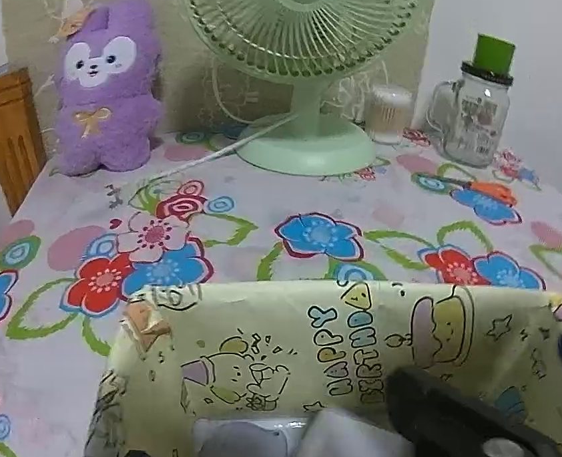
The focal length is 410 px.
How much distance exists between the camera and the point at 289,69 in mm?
374

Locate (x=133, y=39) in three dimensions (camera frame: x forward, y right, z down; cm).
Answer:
(42.8, -17.2, -23.3)

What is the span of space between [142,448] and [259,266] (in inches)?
7.97

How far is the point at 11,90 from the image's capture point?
43.3cm

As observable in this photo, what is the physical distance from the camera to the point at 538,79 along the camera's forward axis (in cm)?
60.6

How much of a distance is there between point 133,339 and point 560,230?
47.0 cm

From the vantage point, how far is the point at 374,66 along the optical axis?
1.877 feet

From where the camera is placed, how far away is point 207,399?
18.1 centimetres

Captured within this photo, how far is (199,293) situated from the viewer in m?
0.152

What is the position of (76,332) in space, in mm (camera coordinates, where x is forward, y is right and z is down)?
(259, -146, 65)

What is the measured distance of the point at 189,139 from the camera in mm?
541

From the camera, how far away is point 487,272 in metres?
0.328

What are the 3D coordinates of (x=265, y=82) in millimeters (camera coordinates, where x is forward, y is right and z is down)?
(559, -25, -210)

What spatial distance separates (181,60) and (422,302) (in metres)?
0.485

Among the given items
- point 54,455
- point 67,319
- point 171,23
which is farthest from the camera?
point 171,23

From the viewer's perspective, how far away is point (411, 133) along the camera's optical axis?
0.604m

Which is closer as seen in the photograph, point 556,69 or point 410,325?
point 410,325

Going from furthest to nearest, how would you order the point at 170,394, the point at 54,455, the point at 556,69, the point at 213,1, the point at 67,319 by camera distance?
1. the point at 556,69
2. the point at 213,1
3. the point at 67,319
4. the point at 54,455
5. the point at 170,394

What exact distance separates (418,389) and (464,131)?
49.6 cm

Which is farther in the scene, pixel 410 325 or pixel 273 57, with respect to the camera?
pixel 273 57

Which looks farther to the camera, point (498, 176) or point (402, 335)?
point (498, 176)

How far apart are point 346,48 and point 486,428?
0.352 m

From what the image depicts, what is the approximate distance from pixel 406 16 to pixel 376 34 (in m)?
0.035
